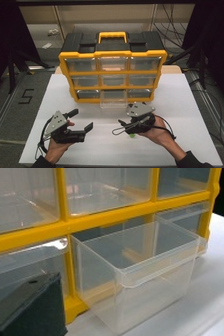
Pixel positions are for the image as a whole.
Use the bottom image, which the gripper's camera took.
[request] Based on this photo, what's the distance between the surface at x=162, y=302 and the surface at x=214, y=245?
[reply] Close to 25.2 centimeters.
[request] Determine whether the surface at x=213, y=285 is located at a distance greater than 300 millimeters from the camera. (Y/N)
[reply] Y
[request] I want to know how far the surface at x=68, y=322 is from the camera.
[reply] Depth: 29.4 centimeters.
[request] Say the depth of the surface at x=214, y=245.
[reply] Around 48.3 centimeters.
